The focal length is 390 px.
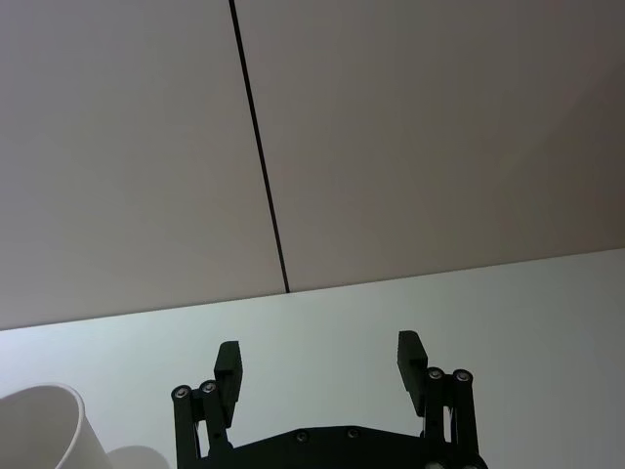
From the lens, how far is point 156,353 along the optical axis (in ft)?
1.38

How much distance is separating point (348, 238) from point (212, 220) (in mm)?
151

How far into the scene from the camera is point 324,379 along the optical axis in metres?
0.38

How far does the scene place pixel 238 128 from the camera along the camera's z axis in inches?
14.09

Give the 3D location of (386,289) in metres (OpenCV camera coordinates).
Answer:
(0.090, 0.066, 0.461)

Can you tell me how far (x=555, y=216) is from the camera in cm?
43.9

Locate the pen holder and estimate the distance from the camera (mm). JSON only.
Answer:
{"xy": [44, 430], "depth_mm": 262}

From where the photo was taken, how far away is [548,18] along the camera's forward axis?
0.32 m

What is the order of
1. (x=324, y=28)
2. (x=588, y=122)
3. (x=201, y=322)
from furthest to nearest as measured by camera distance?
(x=201, y=322) > (x=588, y=122) > (x=324, y=28)

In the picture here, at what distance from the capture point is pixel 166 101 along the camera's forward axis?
34.0cm

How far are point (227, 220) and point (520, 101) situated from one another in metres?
0.31

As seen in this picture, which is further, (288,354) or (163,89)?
(288,354)

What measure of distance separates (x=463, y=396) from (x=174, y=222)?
0.34 m

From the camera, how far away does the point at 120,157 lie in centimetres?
36.7

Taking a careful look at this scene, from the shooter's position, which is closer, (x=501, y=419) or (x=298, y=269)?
(x=501, y=419)

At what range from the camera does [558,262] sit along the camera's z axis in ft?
1.54

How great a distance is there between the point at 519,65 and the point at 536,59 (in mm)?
15

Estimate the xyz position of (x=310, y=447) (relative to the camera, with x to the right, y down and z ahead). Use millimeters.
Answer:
(0, 69, 125)
